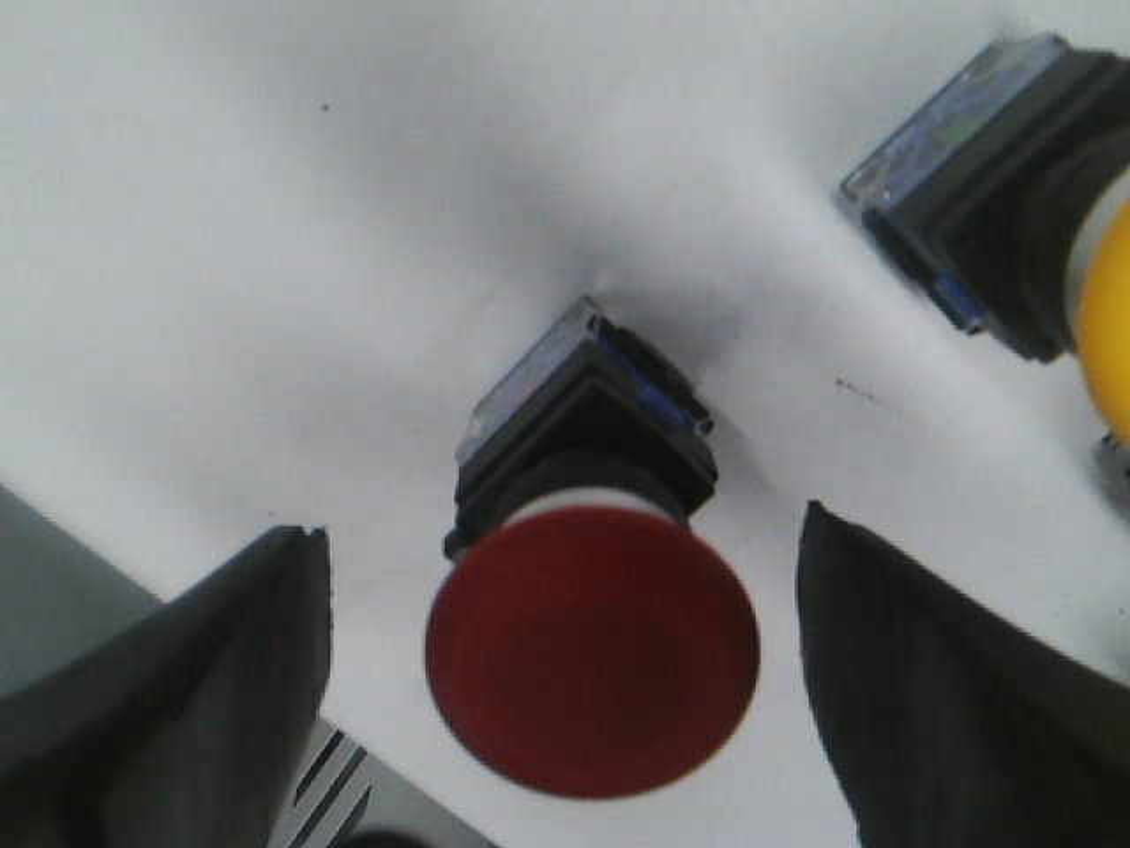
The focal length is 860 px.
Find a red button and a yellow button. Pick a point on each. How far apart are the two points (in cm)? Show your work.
Red button: at (590, 652), depth ≈ 9.7 cm
Yellow button: at (1104, 313), depth ≈ 8.5 cm
Offset in the image plane ≈ 6.2 cm
Depth offset = 9.7 - 8.5 = 1.2 cm
Straight-line distance = sqrt(offset in the image plane^2 + depth offset^2) = sqrt(6.2^2 + 1.2^2) = 6.3 cm
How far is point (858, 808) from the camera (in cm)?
9.9
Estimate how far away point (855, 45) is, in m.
0.146
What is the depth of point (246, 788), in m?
0.089
